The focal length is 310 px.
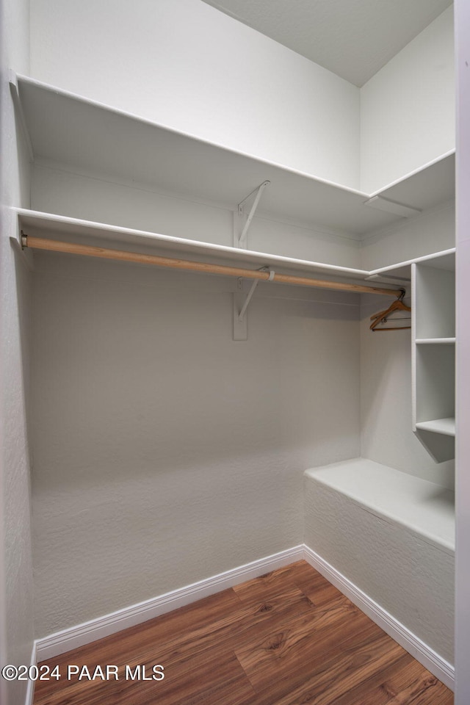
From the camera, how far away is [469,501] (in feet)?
2.03

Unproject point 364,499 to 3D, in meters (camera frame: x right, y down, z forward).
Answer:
(0.63, 0.72, 1.52)

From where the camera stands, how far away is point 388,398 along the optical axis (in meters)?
1.92

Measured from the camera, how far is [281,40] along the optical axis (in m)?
1.74

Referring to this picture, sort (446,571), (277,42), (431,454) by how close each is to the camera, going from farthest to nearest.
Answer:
(277,42) → (431,454) → (446,571)

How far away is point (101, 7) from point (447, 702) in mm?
3011

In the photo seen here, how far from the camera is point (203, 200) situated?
156 cm

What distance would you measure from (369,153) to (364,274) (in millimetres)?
1001

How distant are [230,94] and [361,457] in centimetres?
228

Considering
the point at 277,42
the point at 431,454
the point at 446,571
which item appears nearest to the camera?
the point at 446,571

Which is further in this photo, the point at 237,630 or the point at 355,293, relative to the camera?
the point at 355,293

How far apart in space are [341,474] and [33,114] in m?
2.14

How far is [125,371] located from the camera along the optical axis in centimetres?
141

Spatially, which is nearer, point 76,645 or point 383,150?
point 76,645

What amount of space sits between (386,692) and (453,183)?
206 cm

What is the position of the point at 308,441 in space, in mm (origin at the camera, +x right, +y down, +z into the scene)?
(446, 545, 1906)

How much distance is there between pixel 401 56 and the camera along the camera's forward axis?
1789mm

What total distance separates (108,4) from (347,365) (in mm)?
2148

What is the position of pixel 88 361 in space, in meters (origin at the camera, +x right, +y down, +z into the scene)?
(-0.63, 0.04, 1.33)

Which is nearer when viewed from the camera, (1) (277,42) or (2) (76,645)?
(2) (76,645)

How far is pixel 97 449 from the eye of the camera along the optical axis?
1.35 meters

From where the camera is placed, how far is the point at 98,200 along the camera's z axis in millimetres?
1338

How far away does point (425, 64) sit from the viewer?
1670mm
